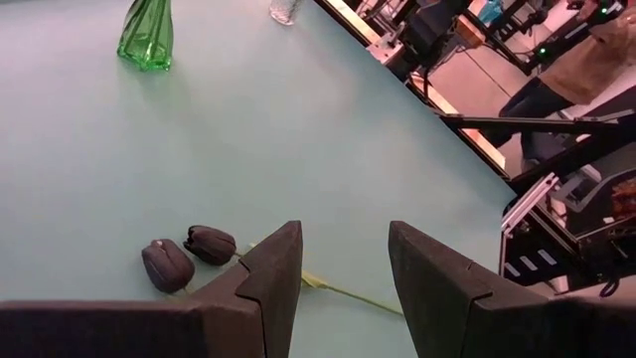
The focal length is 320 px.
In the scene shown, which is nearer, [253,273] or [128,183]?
[253,273]

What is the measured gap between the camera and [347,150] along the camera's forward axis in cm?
50.4

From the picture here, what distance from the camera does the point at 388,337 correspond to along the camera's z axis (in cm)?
36.8

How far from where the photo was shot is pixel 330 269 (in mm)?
376

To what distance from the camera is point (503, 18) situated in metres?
1.961

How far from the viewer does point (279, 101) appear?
484mm

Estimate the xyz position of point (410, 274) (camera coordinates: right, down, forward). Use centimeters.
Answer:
(2.4, 2.5, 8.6)

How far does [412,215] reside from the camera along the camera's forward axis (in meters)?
0.504

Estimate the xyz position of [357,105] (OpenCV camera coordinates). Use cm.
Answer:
(6.8, -13.7, 58.3)

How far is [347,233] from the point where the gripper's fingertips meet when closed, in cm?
31.3

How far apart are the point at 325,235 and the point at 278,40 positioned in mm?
368

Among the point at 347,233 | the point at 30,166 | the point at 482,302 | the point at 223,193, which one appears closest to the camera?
the point at 482,302

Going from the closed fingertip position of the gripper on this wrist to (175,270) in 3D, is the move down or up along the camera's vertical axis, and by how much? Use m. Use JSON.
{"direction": "down", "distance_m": 0.054}

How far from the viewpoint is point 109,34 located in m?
0.388

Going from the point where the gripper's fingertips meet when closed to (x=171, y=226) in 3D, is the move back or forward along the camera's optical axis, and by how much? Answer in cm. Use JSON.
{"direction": "forward", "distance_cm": 19.9}

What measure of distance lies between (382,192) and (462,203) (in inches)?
7.79

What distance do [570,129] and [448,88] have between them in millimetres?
2707

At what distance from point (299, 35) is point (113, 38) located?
32.6cm

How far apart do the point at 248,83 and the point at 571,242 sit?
796mm

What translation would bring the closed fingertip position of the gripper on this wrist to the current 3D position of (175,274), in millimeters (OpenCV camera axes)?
(-129, 57, 153)

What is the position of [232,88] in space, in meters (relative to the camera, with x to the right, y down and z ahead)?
(-0.123, -0.131, 0.449)

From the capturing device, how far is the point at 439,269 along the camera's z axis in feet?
0.232

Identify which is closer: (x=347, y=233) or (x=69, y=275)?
(x=69, y=275)

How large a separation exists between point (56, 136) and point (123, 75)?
0.111 metres

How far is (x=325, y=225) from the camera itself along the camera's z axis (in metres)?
0.407

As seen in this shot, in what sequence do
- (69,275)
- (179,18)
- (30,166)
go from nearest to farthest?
(69,275)
(30,166)
(179,18)

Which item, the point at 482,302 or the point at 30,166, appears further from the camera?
the point at 30,166
